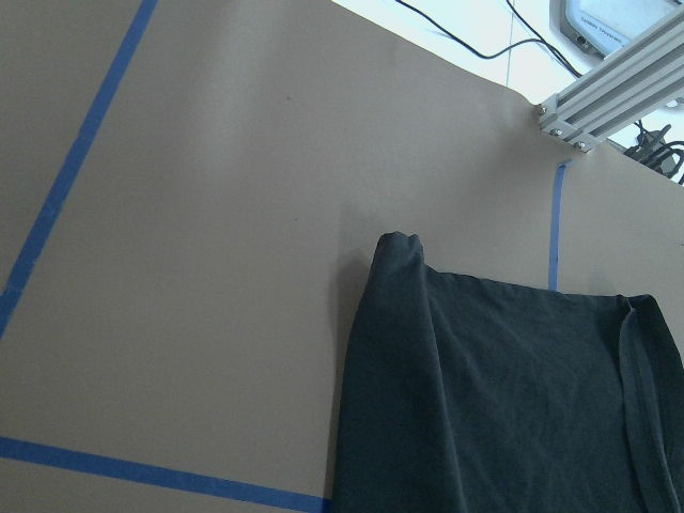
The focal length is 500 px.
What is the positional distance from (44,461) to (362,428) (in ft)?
0.626

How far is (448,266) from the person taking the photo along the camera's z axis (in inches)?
16.37

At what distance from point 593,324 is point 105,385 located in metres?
0.408

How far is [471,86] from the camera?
1.586ft

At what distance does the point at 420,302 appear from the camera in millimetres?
362

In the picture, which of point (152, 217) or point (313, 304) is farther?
point (313, 304)

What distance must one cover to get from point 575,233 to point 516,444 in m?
0.216

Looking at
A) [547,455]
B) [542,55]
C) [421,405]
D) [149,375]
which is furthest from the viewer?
[542,55]

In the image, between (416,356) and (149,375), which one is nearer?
(149,375)

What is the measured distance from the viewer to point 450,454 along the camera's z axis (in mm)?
345

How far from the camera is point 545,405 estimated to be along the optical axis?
0.409m

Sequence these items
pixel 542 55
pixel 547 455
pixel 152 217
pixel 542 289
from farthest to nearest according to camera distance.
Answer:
pixel 542 55, pixel 542 289, pixel 547 455, pixel 152 217

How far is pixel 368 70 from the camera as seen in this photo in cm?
43.7

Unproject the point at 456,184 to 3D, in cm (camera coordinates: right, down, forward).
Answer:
(10.2, -6.7, 44.2)

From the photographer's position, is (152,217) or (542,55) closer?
(152,217)

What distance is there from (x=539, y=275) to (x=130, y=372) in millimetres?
347

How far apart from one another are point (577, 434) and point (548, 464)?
41 millimetres

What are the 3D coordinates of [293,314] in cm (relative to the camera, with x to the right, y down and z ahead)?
(-3.5, 3.9, 35.0)

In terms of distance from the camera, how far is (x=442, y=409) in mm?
351

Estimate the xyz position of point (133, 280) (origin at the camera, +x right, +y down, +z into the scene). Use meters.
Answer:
(-0.132, 0.013, 0.312)

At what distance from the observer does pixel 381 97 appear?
1.425 ft

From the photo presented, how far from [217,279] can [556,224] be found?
1.073ft

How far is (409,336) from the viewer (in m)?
0.358
